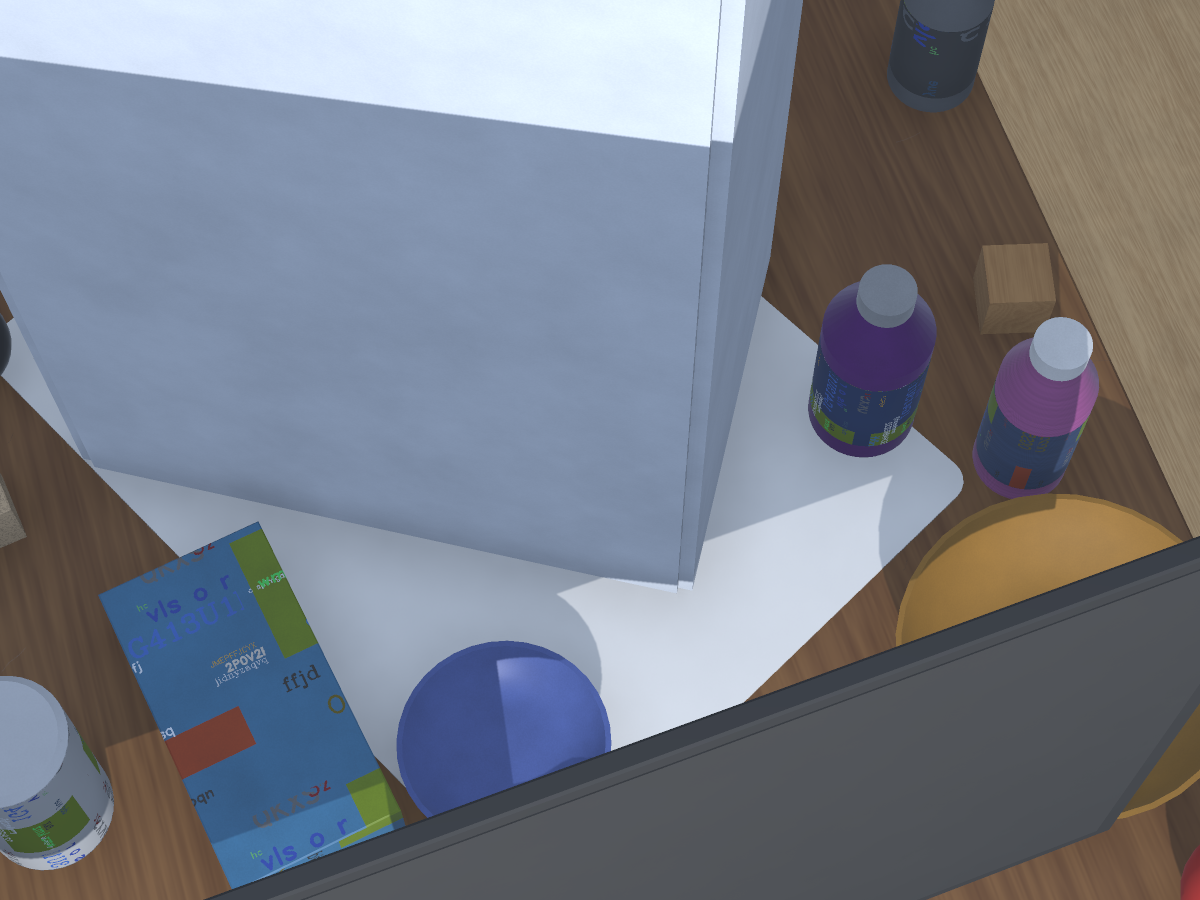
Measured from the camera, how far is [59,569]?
4.184 feet

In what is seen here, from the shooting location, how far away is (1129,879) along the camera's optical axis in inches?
47.29

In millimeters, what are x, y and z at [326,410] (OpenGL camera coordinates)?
(-136, 20, -1154)

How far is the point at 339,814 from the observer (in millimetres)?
1173

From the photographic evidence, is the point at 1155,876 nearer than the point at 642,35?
No

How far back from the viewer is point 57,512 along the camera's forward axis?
4.231ft

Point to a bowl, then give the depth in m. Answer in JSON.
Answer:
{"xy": [496, 723], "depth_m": 1.231}

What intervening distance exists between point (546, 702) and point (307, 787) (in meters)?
0.137

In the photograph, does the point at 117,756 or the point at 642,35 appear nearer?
the point at 642,35

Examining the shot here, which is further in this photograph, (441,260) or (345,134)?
(441,260)

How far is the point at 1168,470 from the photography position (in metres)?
2.124

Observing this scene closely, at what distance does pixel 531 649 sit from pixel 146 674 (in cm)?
20.1

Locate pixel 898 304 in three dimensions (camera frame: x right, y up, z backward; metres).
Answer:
(0.152, 0.074, -1.183)

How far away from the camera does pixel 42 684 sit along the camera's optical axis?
124.7cm

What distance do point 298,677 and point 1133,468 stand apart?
0.476 m

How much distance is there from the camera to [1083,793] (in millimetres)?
984

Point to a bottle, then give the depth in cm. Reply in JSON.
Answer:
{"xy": [1037, 410], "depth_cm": 120.0}

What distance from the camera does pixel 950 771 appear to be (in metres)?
0.860

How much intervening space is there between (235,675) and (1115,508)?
47.5 centimetres
